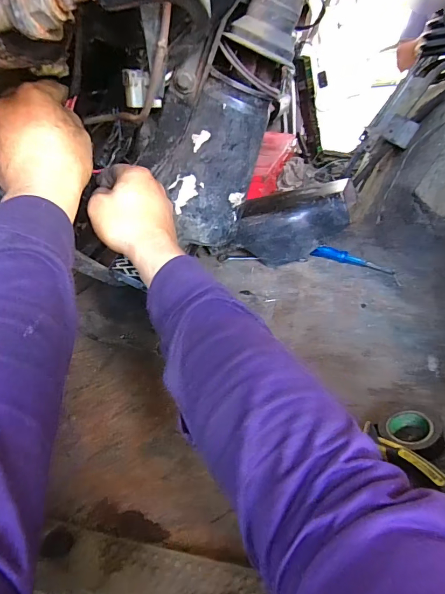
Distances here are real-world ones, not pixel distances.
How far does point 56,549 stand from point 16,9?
34.4 centimetres

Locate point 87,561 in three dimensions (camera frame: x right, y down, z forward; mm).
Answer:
(-100, 196, 282)

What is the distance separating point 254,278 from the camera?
0.666m

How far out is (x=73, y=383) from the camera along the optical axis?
0.449m

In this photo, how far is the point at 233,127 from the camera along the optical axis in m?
0.386

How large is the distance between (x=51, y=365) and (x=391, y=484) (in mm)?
214

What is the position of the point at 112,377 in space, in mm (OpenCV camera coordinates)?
(-135, 98, 465)

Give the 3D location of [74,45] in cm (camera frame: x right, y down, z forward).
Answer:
(-13.2, -22.5, 34.1)

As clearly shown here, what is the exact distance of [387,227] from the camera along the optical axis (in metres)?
0.651

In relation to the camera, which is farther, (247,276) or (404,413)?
(247,276)

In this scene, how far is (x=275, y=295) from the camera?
24.44 inches

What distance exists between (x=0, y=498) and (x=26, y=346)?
3.24 inches

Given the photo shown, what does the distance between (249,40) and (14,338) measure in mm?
326

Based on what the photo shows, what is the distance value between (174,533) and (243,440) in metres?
0.122

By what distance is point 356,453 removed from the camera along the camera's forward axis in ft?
0.761

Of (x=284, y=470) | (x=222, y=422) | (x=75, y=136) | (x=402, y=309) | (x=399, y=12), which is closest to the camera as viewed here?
(x=284, y=470)

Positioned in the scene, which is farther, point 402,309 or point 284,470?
point 402,309

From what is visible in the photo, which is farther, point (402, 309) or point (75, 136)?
point (402, 309)

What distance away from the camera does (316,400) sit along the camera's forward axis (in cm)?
25.5

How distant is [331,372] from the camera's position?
0.458 meters

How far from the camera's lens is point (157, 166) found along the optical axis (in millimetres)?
429

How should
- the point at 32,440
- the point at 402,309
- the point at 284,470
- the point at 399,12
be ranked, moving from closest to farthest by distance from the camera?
the point at 32,440 < the point at 284,470 < the point at 402,309 < the point at 399,12

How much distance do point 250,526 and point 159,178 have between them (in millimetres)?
352
